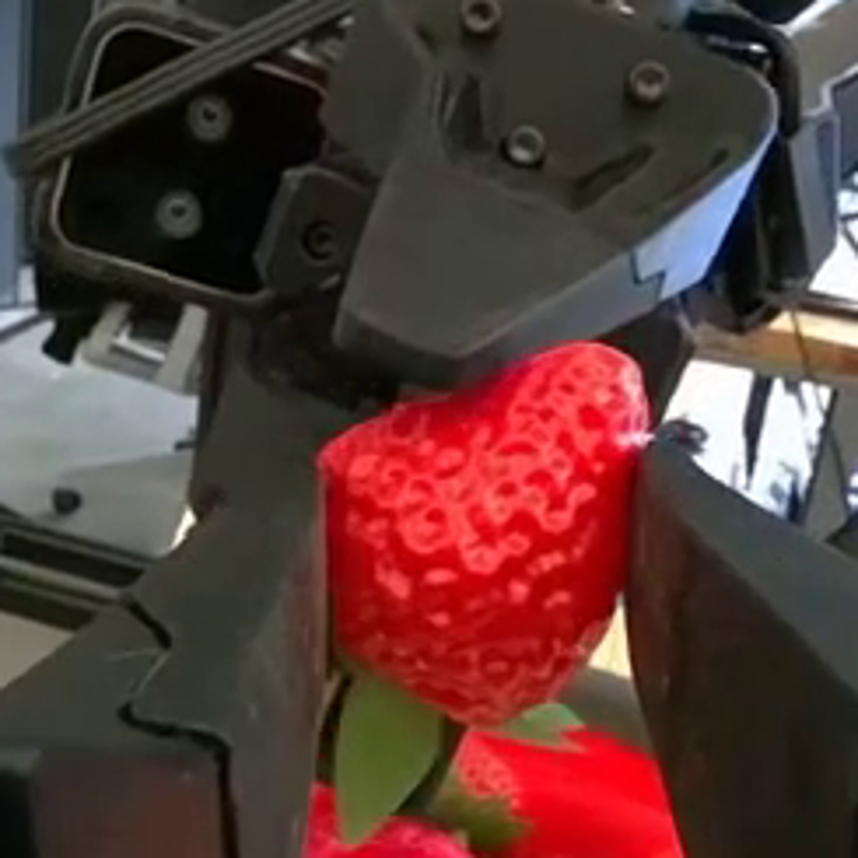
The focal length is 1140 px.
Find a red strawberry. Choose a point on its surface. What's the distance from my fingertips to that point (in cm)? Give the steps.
Where the fingertips would meet: at (496, 514), depth ≈ 10.9 cm
Red strawberry: at (474, 481), depth ≈ 9.9 cm
Forward = object depth − fingertip depth = 9.9 − 10.9 = -1.0 cm
Right of the fingertips ≈ -0.3 cm
Down from the fingertips ≈ -0.5 cm
Total distance = √(forward² + right² + down²) = √((-1.0)² + (-0.3)² + (-0.5)²) = 1.2 cm
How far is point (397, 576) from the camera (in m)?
0.10
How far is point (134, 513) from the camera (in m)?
2.58
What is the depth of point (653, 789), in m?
0.31
